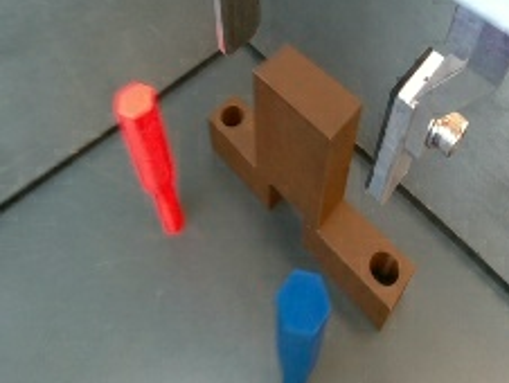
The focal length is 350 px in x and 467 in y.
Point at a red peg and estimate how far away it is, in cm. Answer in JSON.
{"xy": [136, 109], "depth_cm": 19.7}
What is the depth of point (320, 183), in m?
0.214
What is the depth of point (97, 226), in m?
0.276
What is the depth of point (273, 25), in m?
0.362
